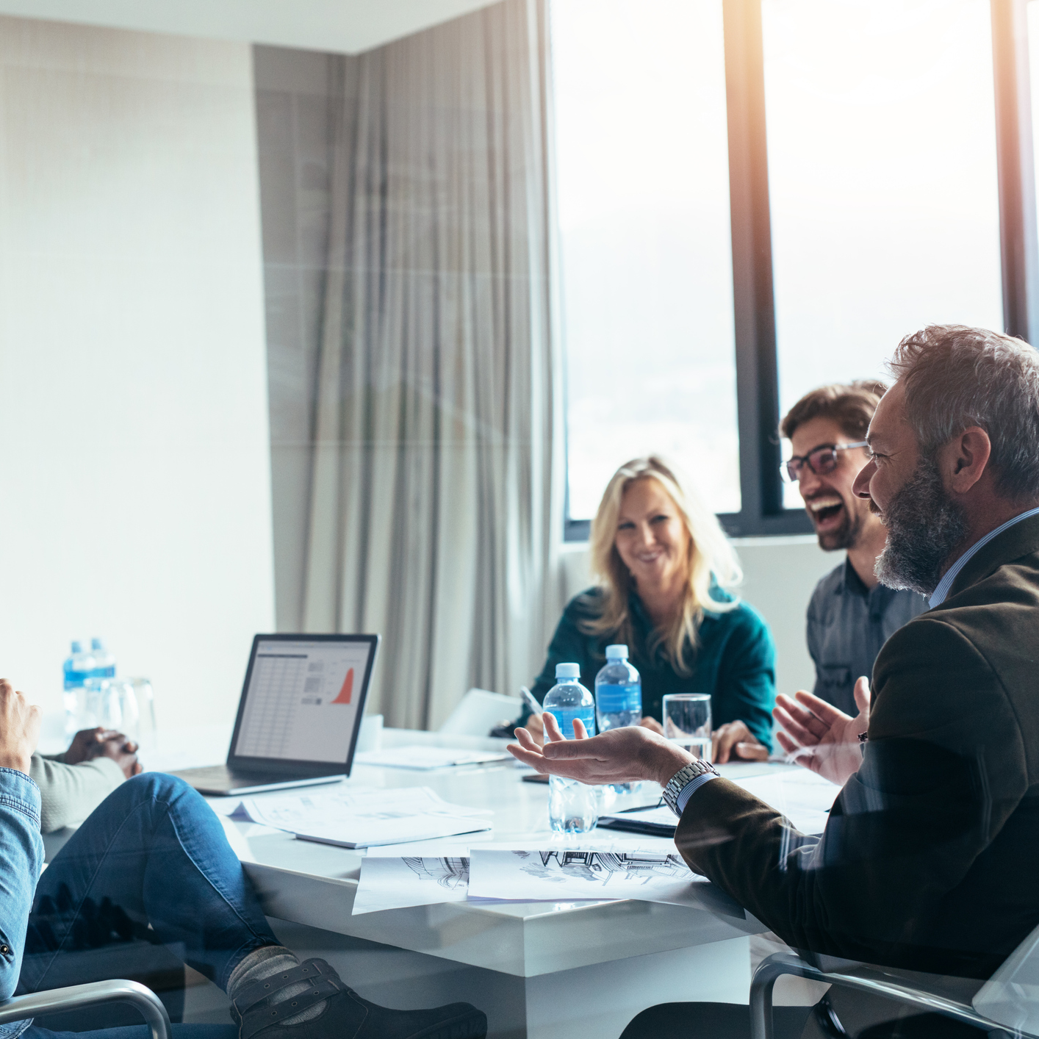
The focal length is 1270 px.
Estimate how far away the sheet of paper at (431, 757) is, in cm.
225.8
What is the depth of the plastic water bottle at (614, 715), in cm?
227.9
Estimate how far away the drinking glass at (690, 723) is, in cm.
199.4
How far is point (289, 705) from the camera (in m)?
1.962
